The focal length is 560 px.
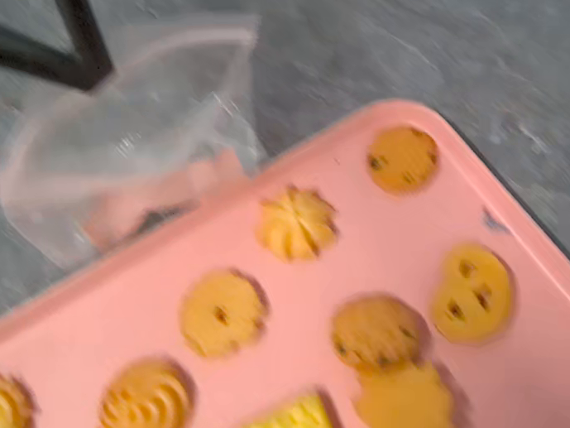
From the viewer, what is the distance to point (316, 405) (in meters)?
0.261

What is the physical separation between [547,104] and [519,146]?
0.036 meters

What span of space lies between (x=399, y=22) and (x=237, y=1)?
0.119 m

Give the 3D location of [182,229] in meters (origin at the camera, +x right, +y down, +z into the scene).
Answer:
(-0.055, 0.007, 0.315)

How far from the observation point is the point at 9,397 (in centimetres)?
28.3

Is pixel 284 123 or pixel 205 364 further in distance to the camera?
pixel 284 123

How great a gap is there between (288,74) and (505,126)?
14.3 centimetres

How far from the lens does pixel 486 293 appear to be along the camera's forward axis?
0.277 m

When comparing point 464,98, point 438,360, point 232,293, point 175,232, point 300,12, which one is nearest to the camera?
point 438,360

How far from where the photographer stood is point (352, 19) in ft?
1.253

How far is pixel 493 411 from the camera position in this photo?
25.7 centimetres

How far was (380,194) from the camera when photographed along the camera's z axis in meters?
0.315

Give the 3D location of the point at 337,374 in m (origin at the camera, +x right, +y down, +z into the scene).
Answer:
(0.026, 0.072, 0.274)

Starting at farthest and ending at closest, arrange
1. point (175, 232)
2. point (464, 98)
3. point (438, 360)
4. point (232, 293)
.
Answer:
point (464, 98) > point (175, 232) > point (232, 293) > point (438, 360)

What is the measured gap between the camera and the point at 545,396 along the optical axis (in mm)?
257

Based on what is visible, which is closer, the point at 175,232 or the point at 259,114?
the point at 175,232

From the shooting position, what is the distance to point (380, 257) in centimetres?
29.8

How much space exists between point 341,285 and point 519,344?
9.3cm

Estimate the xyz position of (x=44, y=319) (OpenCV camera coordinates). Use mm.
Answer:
(-123, 50, 304)

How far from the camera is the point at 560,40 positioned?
1.162ft

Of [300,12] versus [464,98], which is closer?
[464,98]

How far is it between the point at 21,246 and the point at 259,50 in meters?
0.184

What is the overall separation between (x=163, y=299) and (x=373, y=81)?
18.0cm
